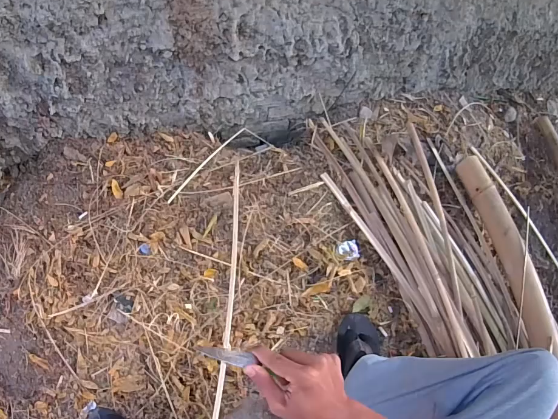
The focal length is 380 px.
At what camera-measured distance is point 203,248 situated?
0.87 meters

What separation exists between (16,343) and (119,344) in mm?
277

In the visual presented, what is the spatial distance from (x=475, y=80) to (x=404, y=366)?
95.9 cm

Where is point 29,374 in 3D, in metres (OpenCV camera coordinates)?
(-0.578, 0.386, 0.677)

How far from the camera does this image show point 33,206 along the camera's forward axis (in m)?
0.80

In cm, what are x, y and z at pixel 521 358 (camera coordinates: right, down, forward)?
(36.4, 19.4, 43.0)

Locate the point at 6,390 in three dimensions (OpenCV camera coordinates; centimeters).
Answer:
(-64.8, 43.7, 65.3)

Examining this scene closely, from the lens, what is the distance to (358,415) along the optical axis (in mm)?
388

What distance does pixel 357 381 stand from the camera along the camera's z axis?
0.68 meters

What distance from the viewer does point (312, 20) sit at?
81.1 cm

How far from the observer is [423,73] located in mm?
1032

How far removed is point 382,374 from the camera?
65.6cm

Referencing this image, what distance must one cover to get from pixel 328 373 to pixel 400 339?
497 mm

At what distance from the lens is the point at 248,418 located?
2.358ft

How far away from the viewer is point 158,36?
2.407 feet
